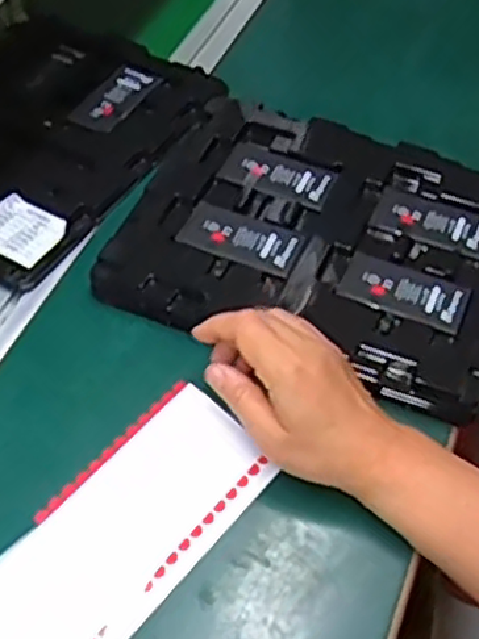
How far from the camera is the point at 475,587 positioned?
47.4 centimetres

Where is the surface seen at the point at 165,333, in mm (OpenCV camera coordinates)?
(-50, 10, 576)

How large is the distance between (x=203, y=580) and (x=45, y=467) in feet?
0.404

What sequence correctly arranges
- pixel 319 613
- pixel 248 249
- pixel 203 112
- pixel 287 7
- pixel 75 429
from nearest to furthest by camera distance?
pixel 319 613 < pixel 75 429 < pixel 248 249 < pixel 203 112 < pixel 287 7

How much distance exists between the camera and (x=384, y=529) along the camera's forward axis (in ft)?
1.631

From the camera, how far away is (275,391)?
0.486 m

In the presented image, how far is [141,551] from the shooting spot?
488 mm

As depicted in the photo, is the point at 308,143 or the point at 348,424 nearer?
the point at 348,424

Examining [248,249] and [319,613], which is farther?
[248,249]

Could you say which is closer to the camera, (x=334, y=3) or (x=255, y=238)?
(x=255, y=238)

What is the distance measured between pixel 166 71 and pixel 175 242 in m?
0.230

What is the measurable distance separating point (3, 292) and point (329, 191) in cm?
25.0

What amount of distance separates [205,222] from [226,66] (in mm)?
294

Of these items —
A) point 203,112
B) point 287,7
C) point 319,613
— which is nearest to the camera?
point 319,613

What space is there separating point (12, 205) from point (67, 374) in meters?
0.152

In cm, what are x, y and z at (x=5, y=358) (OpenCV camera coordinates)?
(-15.5, 2.6, 57.6)

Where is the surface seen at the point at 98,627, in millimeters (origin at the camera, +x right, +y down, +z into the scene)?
(-77, 168, 465)

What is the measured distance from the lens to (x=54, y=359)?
57.6 cm

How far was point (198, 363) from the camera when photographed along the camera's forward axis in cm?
54.9

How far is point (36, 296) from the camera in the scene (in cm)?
60.4

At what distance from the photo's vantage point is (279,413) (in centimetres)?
48.6

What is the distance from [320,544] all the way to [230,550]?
53 mm

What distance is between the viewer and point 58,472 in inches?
20.78
